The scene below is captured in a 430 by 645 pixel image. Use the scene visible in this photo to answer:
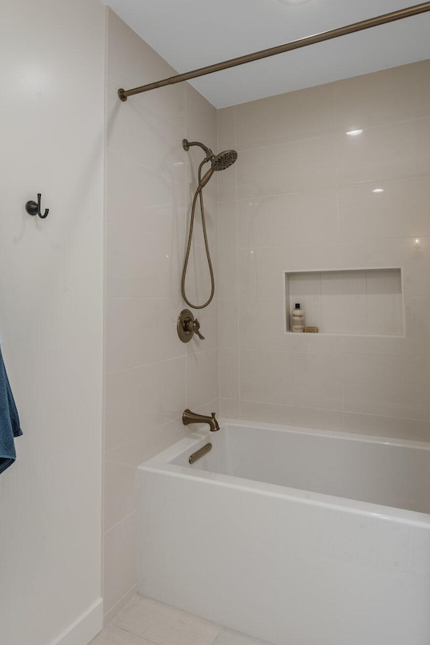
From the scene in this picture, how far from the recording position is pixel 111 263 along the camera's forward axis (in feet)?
5.30

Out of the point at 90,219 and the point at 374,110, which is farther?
the point at 374,110

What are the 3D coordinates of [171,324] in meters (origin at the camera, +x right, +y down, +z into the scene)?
(-0.22, 0.01, 2.02)

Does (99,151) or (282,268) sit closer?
(99,151)

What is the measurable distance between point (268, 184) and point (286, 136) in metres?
0.29

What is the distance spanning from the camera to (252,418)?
244cm

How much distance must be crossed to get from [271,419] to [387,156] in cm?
160

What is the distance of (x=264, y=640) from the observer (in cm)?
151

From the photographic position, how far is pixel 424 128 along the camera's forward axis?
1974 millimetres

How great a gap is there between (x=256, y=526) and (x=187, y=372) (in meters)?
0.89

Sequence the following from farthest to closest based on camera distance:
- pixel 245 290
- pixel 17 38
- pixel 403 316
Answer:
pixel 245 290 > pixel 403 316 > pixel 17 38

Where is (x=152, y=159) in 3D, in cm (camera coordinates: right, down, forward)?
(-30, -77, 187)

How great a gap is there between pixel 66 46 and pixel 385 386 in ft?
6.80

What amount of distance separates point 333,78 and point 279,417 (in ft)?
6.35

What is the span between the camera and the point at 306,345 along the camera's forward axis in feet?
7.49

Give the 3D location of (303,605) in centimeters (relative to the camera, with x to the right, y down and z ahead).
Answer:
(32, 103, 143)

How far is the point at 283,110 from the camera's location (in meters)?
2.31

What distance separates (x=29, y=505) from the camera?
128cm

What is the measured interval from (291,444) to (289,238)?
119 centimetres

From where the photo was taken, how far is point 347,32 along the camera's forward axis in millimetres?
1165

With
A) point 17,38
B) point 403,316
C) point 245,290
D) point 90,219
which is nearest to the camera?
point 17,38

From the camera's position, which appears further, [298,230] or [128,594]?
[298,230]

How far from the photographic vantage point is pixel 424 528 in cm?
127
